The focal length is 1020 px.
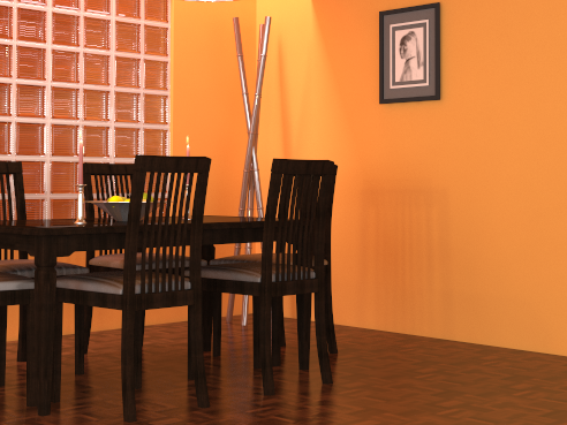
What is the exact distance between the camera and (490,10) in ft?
14.9

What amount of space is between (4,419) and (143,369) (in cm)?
91

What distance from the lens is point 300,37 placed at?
5399 mm

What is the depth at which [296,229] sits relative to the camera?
3.60 m

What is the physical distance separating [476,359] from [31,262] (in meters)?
1.82

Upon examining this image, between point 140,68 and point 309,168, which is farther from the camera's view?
point 140,68

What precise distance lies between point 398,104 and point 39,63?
67.5 inches

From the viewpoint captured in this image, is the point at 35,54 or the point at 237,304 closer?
the point at 35,54

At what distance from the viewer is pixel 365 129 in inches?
200

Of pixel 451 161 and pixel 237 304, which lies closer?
pixel 451 161

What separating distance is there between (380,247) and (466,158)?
66cm

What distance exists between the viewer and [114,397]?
3433 mm

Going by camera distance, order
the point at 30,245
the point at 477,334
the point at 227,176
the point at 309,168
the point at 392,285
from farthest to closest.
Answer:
the point at 227,176
the point at 392,285
the point at 477,334
the point at 309,168
the point at 30,245

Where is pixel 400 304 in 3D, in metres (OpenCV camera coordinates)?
(0.56, 0.44, 4.95)

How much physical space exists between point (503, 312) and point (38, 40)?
96.3 inches

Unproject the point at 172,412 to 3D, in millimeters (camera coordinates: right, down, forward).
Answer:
(-347, 622, 3219)

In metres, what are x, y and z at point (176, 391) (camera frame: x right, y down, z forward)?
(-0.37, 0.61, 3.56)

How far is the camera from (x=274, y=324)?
4.04 m

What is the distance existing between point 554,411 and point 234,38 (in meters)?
2.97

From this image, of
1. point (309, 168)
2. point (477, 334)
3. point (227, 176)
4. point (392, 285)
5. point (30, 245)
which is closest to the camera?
point (30, 245)

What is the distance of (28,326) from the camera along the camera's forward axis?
329 centimetres

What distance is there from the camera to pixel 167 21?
523 centimetres

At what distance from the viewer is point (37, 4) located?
468cm
